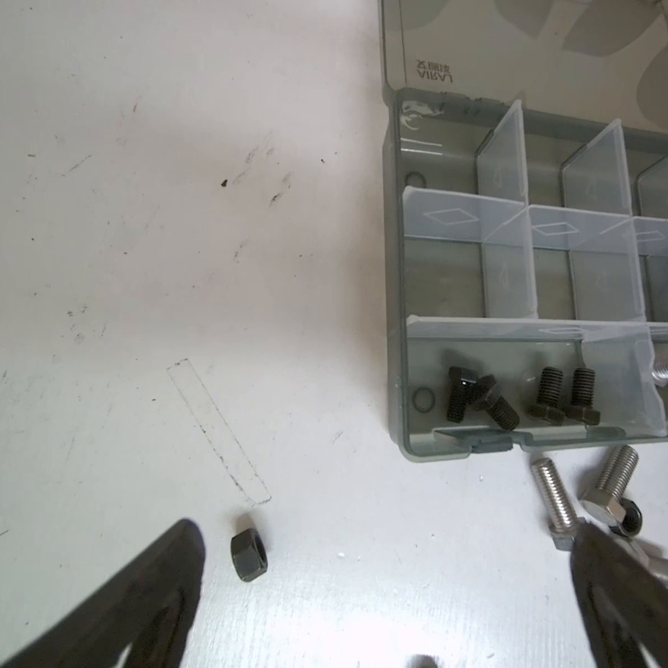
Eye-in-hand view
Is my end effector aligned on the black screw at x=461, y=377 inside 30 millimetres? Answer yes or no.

No.

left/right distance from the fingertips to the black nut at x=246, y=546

72 millimetres to the left.

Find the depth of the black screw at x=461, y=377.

About 235 millimetres.

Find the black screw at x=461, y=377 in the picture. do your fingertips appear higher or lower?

Lower.

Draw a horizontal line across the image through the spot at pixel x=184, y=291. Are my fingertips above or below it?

Below.

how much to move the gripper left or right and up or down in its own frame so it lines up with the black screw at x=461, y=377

46 millimetres to the right / 41 millimetres down.

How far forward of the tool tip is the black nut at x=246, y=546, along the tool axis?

About 62 millimetres.

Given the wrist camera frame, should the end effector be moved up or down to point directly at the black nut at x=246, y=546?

Down.

